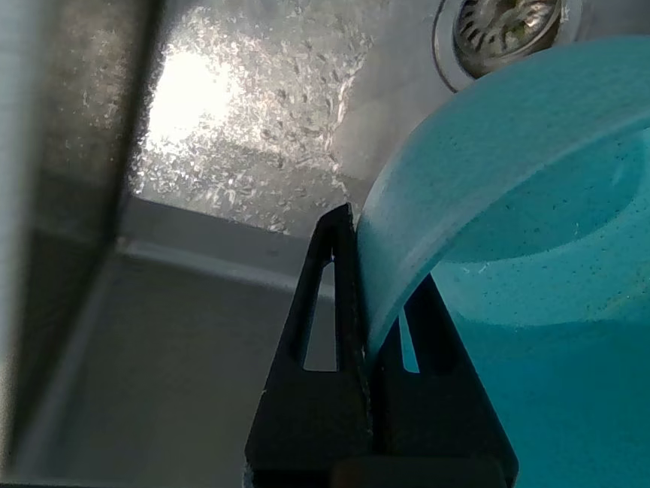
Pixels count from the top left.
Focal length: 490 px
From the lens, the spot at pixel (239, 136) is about 35.2 cm away.
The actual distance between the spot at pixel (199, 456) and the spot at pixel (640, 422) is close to 23.8 cm.
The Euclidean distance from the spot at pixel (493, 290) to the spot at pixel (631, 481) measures 7.3 cm.
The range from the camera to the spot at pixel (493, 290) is 18.0 cm.
